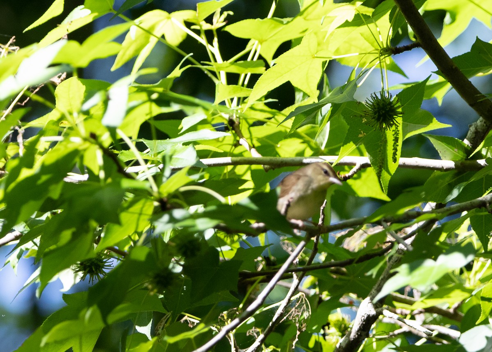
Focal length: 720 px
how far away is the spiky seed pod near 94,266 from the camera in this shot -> ~68.8 cm
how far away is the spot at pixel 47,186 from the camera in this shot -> ~46.8 cm
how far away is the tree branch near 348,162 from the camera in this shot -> ~67.8 cm
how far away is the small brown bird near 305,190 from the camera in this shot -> ~57.9 cm
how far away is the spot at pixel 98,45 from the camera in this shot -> ~46.3 cm
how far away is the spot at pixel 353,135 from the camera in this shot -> ~67.5 cm
